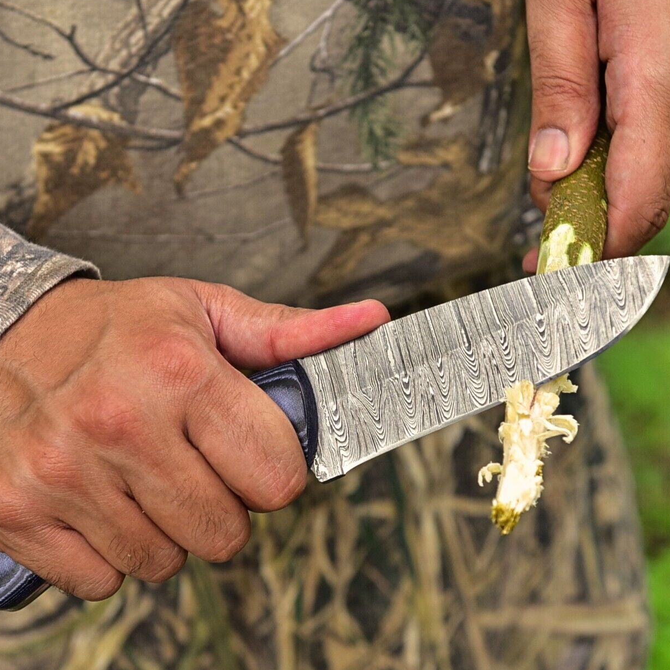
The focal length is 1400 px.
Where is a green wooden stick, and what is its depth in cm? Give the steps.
Position in the image: (542, 402)
Edges: (506, 533), (602, 131)
Apparent span = √((602 - 506)² + (533 - 131)²) = 413 px
True span ≈ 13.1 cm
Distance from the camera = focal length · true span / apparent span = 1400 · 13.1 / 413 = 44.4 cm
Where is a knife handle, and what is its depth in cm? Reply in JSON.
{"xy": [28, 584], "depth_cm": 44.8}
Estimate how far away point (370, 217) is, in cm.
53.0
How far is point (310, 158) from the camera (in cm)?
51.0
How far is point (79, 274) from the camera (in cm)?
43.4
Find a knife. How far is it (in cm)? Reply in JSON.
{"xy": [418, 377], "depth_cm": 44.8}
